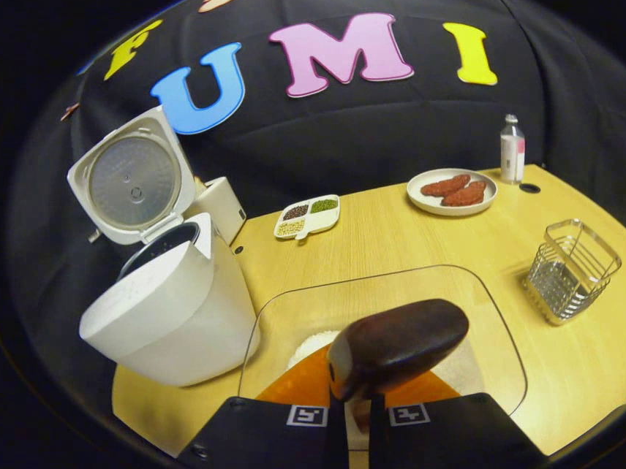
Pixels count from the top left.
Prompt: What distance is there between the point at [394, 348] and the open rice cooker at [167, 315]? I need it in centimeters. Number only.
Response: 20.4

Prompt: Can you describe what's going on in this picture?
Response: A gripper holds a smooth dark brown object over a clear tray with some white rice on it. Around it on a light wooden table are an open white rice cooker, a small divided dish, a plate with reddish food, a bottle and a metal basket. Colorful letters are fixed to a black cloth behind the table.

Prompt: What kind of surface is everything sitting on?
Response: A light wooden table

Prompt: Ranking the point at [392, 397] and the open rice cooker at [167, 315] by distance from the camera, which comes out farther?
Response: open rice cooker at [167, 315]

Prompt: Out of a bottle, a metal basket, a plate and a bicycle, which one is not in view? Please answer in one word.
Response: Bicycle

Prompt: How far off is the point at [394, 348] from whoever took this picture? I need it in centimeters. Number only.
Response: 5.9

